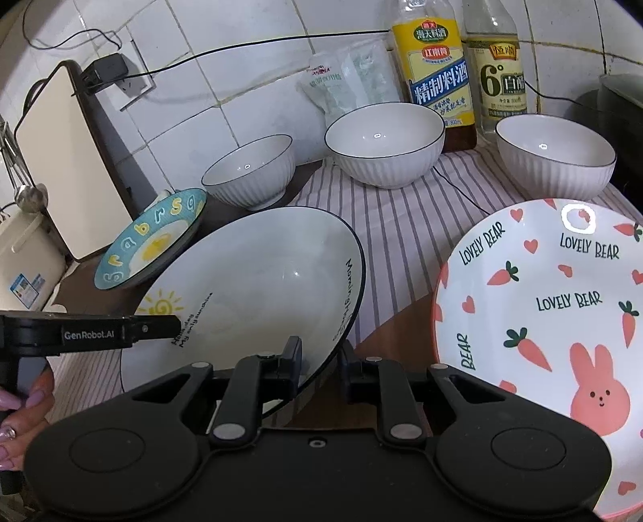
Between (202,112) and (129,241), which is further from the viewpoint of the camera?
(129,241)

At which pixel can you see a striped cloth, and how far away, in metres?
[406,241], 0.232 metres

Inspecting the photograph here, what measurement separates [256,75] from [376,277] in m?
0.32

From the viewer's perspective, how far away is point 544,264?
0.527 ft

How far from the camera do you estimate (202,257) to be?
269mm

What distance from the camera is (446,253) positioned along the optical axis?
0.21 meters

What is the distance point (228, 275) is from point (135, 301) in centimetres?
14.5

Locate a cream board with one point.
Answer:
(68, 161)

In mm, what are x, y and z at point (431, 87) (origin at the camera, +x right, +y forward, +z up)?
(129, 261, 205)

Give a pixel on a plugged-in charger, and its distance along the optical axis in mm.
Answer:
(107, 68), 262 mm

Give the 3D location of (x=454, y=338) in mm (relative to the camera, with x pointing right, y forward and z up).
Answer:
(71, 137, -33)

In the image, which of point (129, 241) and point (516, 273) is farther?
point (129, 241)

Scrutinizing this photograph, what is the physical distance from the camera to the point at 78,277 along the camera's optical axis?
1.507 feet

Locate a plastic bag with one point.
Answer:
[342, 84]

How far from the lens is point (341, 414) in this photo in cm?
15.2

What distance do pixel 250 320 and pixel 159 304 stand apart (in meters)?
0.10

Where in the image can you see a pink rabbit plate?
(543,301)

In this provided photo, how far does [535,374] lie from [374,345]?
0.10 m

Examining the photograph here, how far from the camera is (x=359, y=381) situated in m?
0.09

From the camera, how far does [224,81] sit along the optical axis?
0.34 metres

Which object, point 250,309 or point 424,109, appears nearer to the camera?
point 250,309

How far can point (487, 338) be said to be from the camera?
146 millimetres
